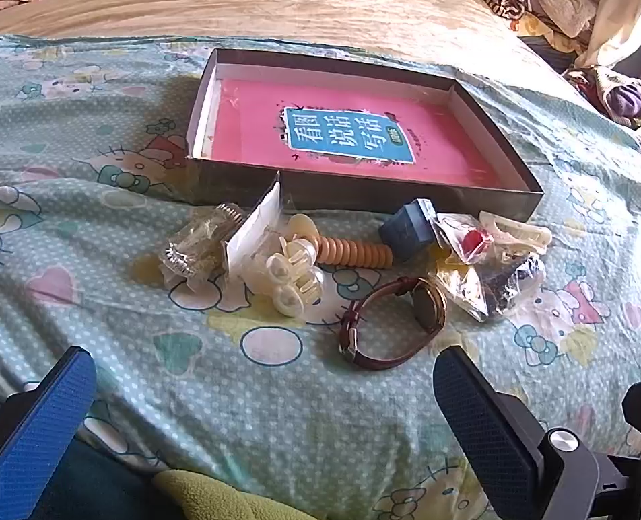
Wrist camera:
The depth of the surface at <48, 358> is 197 millimeters.
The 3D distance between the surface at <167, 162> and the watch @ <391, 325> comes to 221 millimeters.
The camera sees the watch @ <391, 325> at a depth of 263 millimeters.
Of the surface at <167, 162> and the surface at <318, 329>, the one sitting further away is the surface at <167, 162>.
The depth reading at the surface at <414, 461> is 226 millimeters.
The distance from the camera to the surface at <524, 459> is 70 millimeters.
